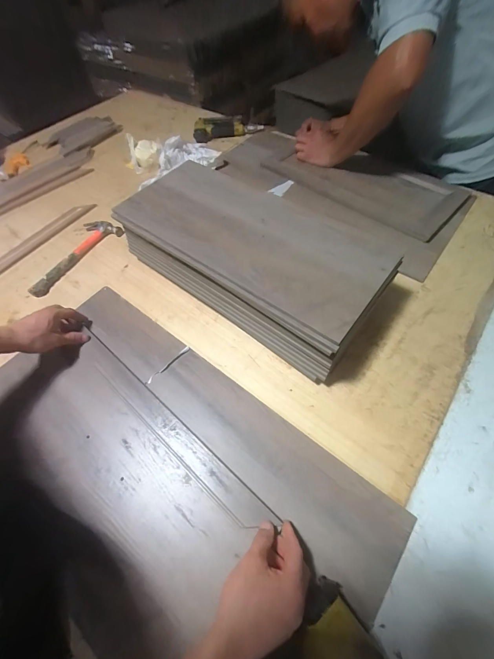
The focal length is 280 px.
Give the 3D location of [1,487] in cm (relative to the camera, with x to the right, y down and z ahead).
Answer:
(-39.0, 25.2, 44.6)

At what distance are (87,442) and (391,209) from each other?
0.871 m

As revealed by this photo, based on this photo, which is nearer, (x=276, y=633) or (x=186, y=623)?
(x=276, y=633)

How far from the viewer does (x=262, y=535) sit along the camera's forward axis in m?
0.360

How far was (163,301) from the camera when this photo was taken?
629 millimetres

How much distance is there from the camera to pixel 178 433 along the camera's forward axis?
0.458m

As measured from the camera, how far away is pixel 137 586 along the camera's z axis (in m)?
0.371

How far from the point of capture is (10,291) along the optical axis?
669 mm

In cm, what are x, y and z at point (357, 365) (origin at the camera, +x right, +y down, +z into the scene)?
(20.7, 6.7, 52.3)

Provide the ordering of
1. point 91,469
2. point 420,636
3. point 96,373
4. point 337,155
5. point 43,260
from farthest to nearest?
point 337,155
point 43,260
point 96,373
point 91,469
point 420,636

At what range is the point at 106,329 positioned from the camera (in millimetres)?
600

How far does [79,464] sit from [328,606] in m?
0.397

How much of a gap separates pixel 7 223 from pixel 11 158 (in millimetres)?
352

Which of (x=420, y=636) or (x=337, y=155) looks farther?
(x=337, y=155)

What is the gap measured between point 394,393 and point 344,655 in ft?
1.126

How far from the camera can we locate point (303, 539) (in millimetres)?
386

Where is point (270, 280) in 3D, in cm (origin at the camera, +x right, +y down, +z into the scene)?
(4.0, -8.3, 47.8)

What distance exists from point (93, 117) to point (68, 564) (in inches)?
53.26

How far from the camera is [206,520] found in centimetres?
40.0

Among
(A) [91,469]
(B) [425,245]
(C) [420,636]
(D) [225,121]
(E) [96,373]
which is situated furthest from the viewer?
(D) [225,121]

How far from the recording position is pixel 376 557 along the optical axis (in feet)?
1.218

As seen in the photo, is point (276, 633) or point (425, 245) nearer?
point (276, 633)

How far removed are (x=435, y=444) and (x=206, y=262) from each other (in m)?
0.480
